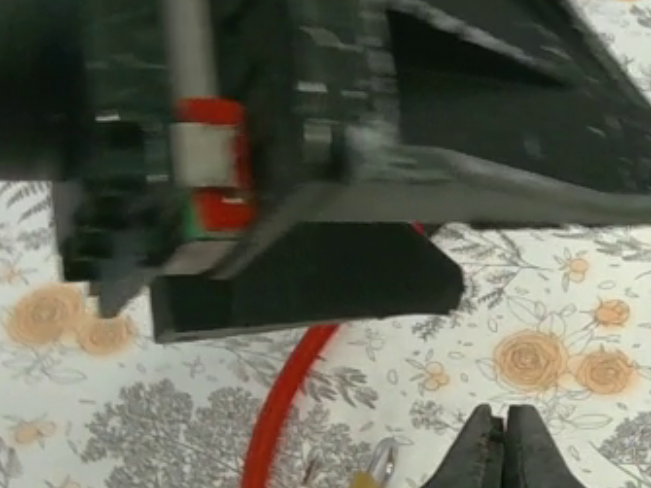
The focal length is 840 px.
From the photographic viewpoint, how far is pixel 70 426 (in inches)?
18.56

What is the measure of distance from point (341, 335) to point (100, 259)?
325 mm

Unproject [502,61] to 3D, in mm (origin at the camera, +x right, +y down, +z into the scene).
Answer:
(27, -28, 128)

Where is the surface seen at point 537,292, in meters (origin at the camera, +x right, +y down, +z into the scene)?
(0.121, 0.027, 0.468)

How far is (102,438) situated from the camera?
0.463m

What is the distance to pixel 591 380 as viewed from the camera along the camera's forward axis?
425 millimetres

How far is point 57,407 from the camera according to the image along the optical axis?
481mm

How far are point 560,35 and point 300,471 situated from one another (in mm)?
326

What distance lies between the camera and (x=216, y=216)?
124mm

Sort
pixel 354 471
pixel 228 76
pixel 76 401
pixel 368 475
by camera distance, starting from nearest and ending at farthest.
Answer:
pixel 228 76 < pixel 368 475 < pixel 354 471 < pixel 76 401

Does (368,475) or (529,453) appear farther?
(368,475)

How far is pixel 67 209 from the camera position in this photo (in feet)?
0.535

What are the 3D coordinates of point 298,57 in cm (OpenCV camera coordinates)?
(-0.3, -2.2, 10.3)

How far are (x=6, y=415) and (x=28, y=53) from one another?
38.6cm

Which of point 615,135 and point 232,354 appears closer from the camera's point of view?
point 615,135

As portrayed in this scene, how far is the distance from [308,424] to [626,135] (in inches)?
12.92

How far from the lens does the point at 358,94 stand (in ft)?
0.336

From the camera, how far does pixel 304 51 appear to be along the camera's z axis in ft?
0.337

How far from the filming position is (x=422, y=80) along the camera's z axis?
0.125 meters

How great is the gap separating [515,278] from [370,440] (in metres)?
0.128

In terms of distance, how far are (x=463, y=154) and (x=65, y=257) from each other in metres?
0.088

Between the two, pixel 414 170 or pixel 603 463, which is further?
pixel 603 463

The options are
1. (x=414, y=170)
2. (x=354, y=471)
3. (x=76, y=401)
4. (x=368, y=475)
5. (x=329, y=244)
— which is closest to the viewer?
(x=414, y=170)
